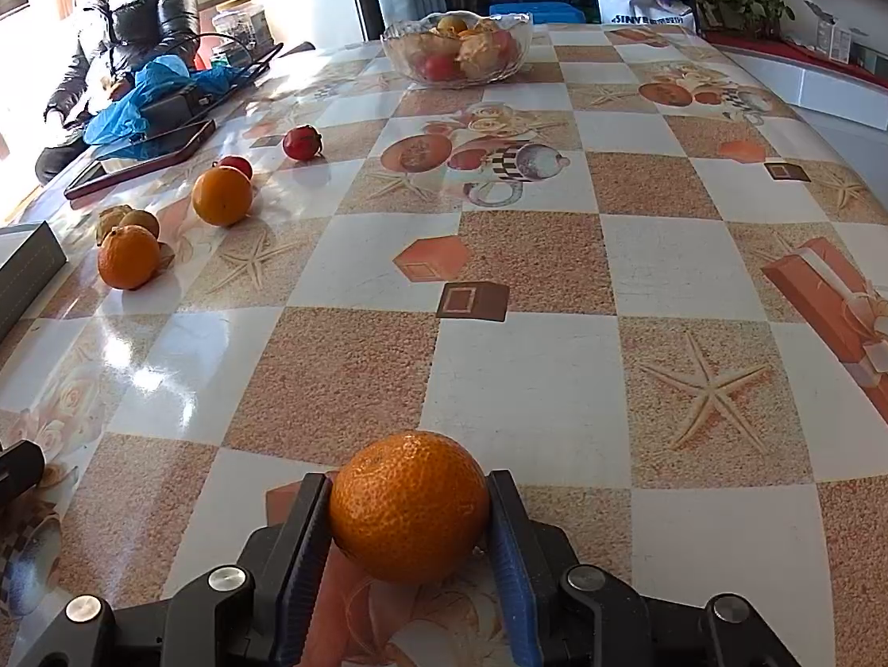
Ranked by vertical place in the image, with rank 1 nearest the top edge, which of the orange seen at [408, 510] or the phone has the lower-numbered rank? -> The phone
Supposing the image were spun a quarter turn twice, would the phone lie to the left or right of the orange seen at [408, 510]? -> Right
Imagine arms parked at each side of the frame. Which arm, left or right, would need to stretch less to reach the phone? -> Left
